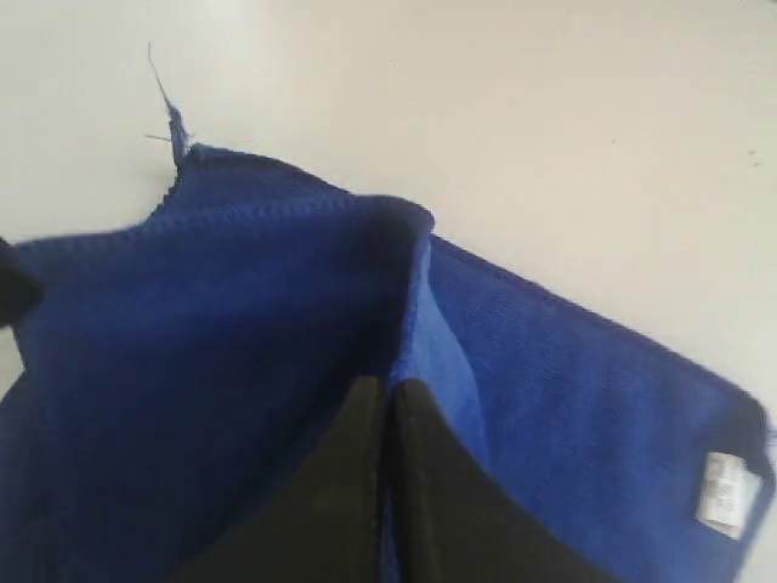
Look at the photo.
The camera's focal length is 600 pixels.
What is the longest dimension of the tag at (x=727, y=491)?
A: 5.6 cm
B: 2.9 cm
C: 1.5 cm
D: 0.8 cm
B
Can I get the width of the tag at (x=727, y=491)?
A: 19.0 cm
B: 8.9 cm
C: 1.9 cm
D: 4.1 cm
C
